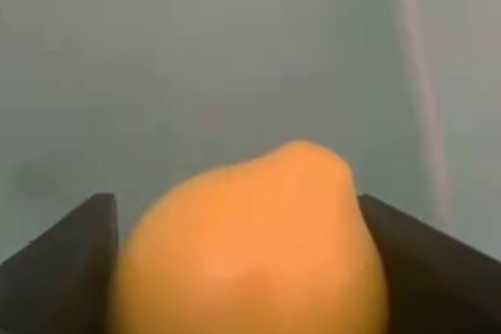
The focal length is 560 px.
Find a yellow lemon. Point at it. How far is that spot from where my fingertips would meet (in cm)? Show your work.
Where the fingertips would meet: at (222, 229), depth ≈ 10.9 cm
Yellow lemon: at (248, 305), depth ≈ 7.4 cm
Forward = object depth - fingertip depth = 7.4 - 10.9 = -3.5 cm
Right of the fingertips ≈ 0.0 cm
Down from the fingertips ≈ 0.4 cm
Distance = √(forward² + right² + down²) = √((-3.5)² + 0.0² + 0.4²) = 3.5 cm
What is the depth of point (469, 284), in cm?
6.9
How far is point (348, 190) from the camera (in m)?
0.087
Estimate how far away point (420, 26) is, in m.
0.123
